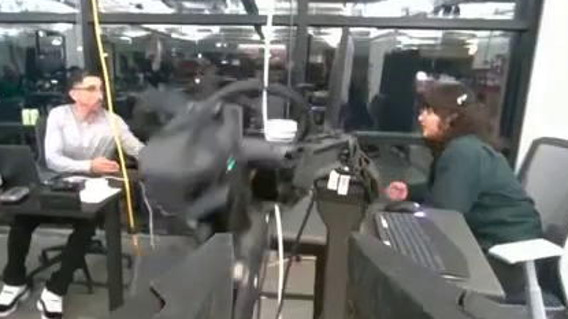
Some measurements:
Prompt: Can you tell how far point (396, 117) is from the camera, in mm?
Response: 3602 millimetres.

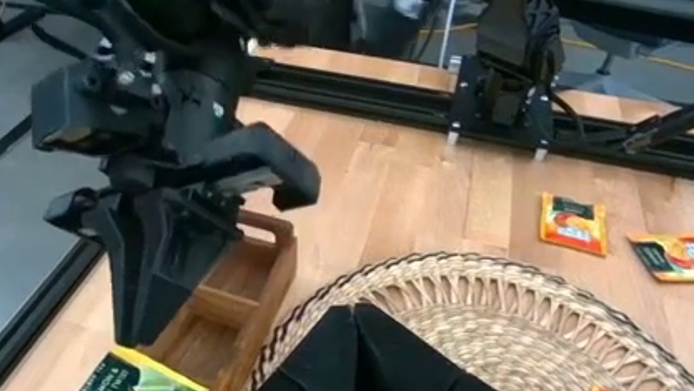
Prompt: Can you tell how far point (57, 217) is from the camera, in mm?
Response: 319 millimetres.

